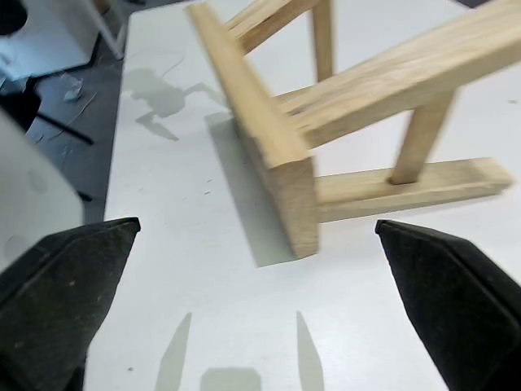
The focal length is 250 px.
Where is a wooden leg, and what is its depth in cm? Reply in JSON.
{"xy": [427, 118], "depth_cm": 17.9}
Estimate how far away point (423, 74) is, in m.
0.127
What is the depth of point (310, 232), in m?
0.185
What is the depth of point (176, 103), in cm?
38.4
